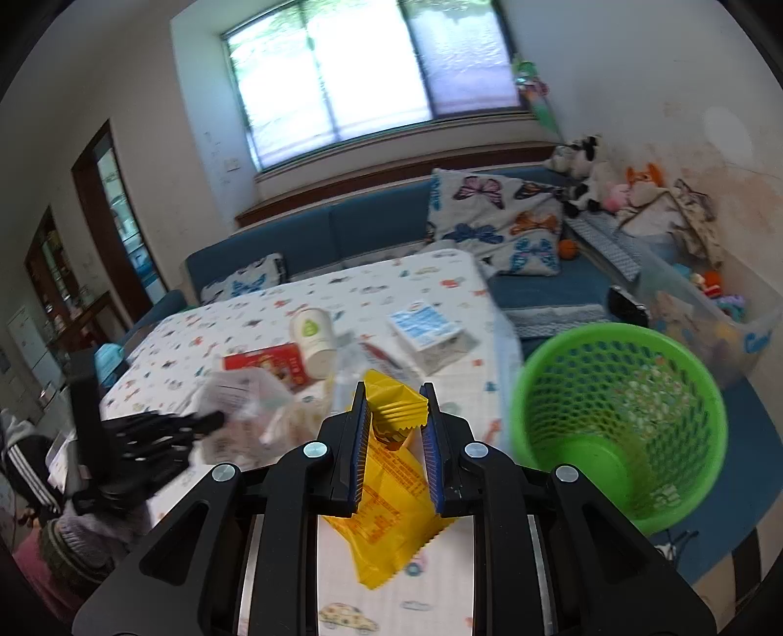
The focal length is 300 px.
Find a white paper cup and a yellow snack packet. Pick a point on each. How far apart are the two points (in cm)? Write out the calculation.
White paper cup: pixel (311, 325), depth ≈ 40.1 cm
Yellow snack packet: pixel (398, 409), depth ≈ 11.9 cm
Difference in the image plane ≈ 11.7 cm
Depth difference = 40.1 - 11.9 = 28.2 cm
Straight-line distance = √(difference in the image plane² + depth difference²) = √(11.7² + 28.2²) = 30.5 cm
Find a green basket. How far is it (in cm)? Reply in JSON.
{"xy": [618, 402], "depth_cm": 35.4}
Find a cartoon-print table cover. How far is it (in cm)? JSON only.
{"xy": [441, 272], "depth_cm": 57.9}
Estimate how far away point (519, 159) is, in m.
1.39
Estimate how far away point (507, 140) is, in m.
1.68
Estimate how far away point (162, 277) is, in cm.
180.1
